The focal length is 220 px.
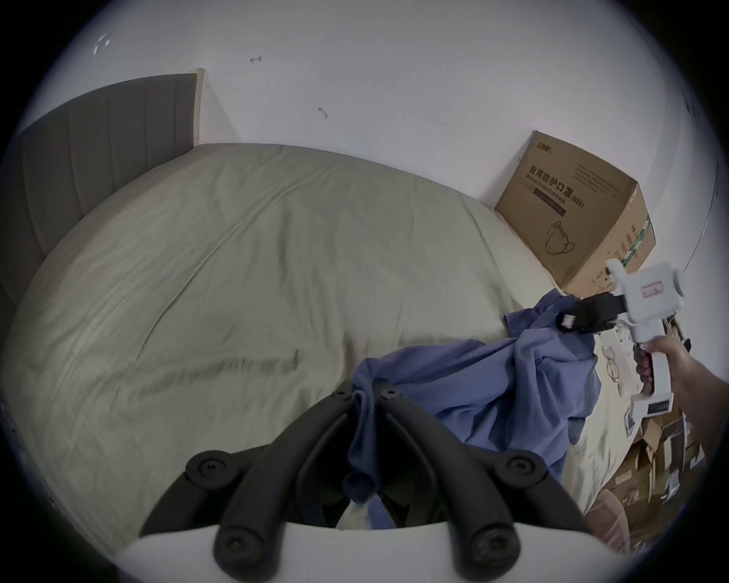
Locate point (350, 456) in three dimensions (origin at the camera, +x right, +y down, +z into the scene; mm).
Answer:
(-6, 69, 74)

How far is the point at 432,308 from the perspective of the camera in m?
0.284

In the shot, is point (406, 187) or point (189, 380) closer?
point (189, 380)

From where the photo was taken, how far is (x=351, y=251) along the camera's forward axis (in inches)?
12.66

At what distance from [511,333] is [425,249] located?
0.213 meters

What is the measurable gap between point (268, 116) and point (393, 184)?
62.6cm

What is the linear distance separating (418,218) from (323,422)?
1.619 ft

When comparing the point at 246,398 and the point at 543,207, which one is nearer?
the point at 246,398

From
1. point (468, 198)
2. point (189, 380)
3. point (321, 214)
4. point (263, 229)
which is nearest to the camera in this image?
point (189, 380)

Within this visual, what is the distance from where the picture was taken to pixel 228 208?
0.323 metres

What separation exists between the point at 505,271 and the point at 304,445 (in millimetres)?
535

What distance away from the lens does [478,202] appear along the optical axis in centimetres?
88.3

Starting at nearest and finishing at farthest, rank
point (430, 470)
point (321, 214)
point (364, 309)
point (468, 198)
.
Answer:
point (430, 470) < point (364, 309) < point (321, 214) < point (468, 198)

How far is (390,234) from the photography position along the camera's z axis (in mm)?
389

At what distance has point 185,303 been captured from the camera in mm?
186

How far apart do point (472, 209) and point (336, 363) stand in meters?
0.803

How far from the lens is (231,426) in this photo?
131mm

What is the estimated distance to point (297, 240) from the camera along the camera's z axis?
1.004ft

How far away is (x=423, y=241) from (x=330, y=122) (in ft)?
2.302

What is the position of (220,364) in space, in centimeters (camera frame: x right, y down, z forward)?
(-13.1, 6.6, 16.1)

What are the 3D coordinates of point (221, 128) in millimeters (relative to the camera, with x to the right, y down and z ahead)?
(-635, -730, 633)

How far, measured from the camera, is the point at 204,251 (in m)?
0.243
